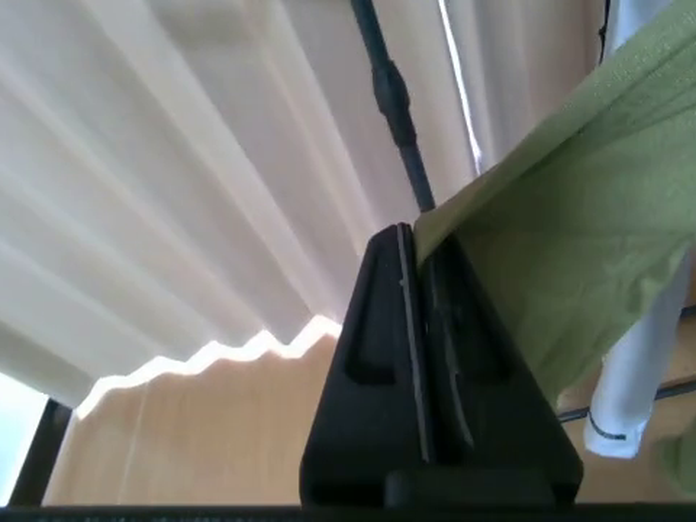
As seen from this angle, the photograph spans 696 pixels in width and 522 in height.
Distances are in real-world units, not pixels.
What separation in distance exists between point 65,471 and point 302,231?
101.8 cm

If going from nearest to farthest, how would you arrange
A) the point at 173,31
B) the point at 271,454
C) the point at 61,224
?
the point at 173,31 < the point at 61,224 < the point at 271,454

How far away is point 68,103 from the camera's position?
769 mm

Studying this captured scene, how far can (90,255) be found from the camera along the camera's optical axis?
41.13 inches

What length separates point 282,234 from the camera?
102.8cm

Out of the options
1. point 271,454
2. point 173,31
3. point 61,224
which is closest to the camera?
point 173,31

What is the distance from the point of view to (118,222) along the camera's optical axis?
972 millimetres

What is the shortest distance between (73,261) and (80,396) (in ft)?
1.995

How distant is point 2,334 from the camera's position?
4.156 feet

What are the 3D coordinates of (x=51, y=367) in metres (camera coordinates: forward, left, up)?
(1.374, 0.836, -0.301)

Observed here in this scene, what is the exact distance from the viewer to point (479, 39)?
0.708 meters

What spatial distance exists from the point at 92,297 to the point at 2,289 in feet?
0.620

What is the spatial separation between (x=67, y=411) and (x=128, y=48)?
120.7cm

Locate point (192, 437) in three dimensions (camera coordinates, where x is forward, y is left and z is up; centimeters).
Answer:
(129.1, 41.8, -47.5)

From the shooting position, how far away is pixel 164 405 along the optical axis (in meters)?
1.384

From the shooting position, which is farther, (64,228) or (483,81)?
(64,228)

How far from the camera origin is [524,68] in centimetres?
76.2

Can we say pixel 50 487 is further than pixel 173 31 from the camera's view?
Yes

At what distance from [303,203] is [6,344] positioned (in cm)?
92.9

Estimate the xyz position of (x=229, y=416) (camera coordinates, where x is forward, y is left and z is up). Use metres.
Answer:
(1.286, 0.316, -0.419)

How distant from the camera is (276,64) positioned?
73.9 centimetres

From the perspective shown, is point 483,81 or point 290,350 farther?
point 290,350

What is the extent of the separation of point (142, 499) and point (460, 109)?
47.73 inches
